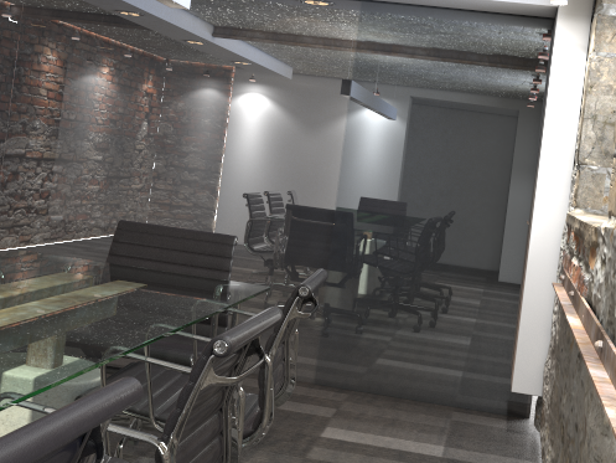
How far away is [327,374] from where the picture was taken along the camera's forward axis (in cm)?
576

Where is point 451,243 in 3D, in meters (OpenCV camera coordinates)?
(0.73, 0.06, 5.62)

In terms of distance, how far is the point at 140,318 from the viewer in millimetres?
2814

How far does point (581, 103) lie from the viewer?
201 inches

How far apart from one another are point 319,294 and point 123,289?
2.58 metres

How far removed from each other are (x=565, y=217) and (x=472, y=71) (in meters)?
0.93

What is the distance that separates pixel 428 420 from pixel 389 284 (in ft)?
2.45

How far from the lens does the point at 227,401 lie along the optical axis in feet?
7.96

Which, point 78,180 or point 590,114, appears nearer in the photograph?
point 590,114

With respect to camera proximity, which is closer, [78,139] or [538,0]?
[538,0]

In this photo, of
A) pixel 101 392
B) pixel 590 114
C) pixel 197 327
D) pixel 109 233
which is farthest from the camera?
pixel 109 233

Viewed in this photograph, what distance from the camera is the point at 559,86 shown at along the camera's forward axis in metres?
5.11

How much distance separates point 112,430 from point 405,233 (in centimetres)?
383

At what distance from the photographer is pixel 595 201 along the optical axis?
4798mm

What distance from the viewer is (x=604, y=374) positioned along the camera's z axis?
7.72 ft

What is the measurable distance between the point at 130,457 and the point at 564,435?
1550 millimetres

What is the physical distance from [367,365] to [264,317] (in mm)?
3528

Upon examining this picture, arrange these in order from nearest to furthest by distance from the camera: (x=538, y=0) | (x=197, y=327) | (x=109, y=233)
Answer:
(x=197, y=327) → (x=538, y=0) → (x=109, y=233)

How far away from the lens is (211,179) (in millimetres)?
5858

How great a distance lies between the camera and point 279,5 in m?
5.75

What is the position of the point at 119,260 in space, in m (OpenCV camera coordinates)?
(-0.72, 0.11, 4.20)

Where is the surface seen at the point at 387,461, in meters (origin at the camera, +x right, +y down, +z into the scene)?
(0.32, 0.91, 4.48)

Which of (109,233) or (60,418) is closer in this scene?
(60,418)
